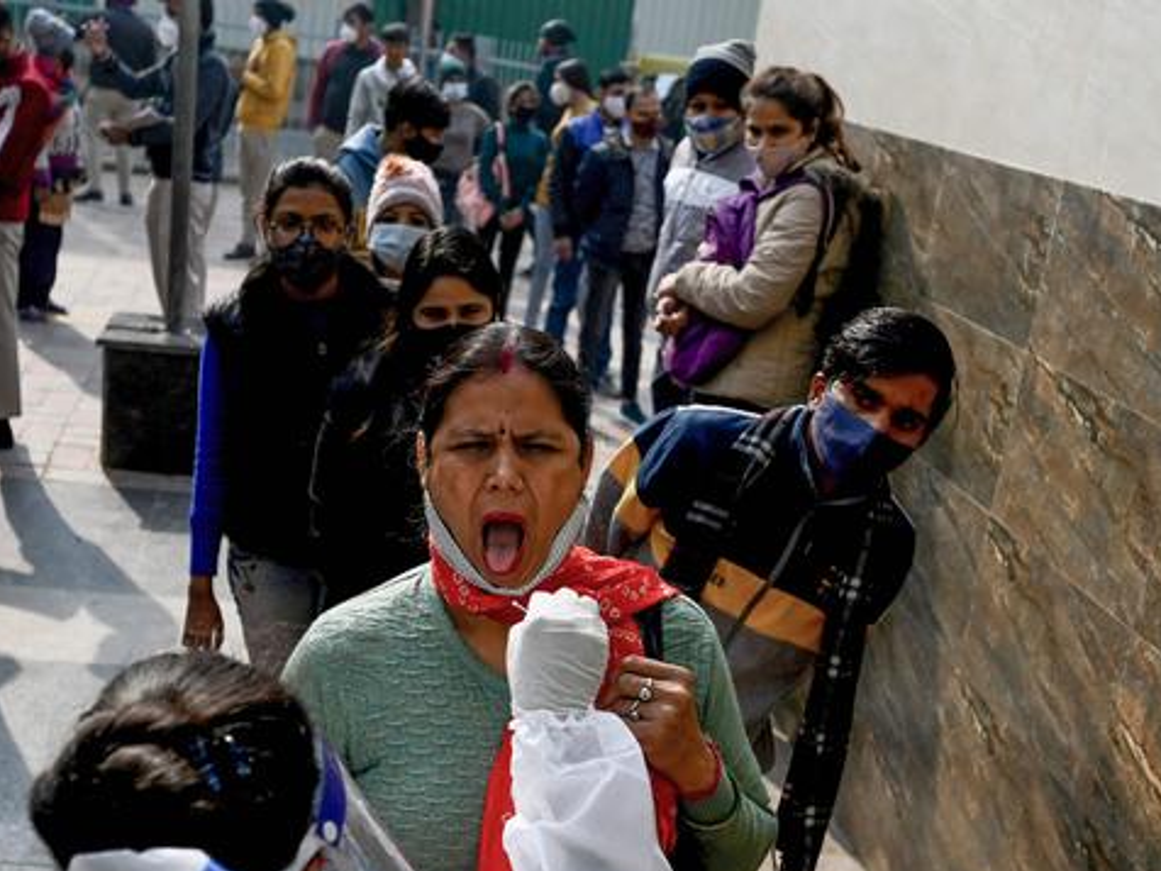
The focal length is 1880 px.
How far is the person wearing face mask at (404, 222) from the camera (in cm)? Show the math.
Endpoints: (419, 162), (384, 285)
Physical size ≈ 37.5 cm
Apparent size = √((419 - 384)² + (285 - 162)²) = 128 px
Depth = focal length × physical size / apparent size = 1880 × 37.5 / 128 = 550.8 cm
